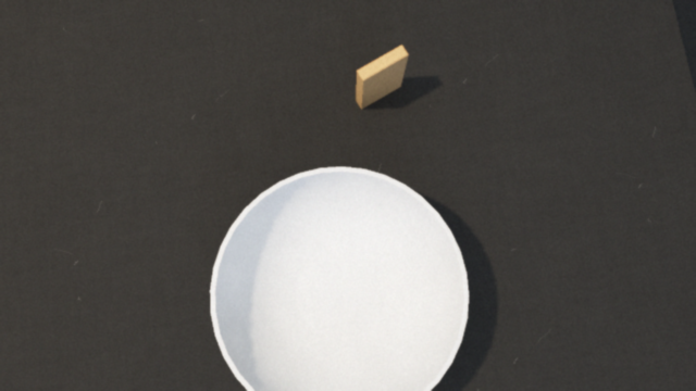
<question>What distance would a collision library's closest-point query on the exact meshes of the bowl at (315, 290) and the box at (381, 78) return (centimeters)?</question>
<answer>6.7</answer>
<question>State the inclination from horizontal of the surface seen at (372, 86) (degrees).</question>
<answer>90</answer>
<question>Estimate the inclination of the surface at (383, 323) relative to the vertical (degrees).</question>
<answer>77</answer>
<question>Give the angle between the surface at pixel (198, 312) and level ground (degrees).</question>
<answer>0</answer>
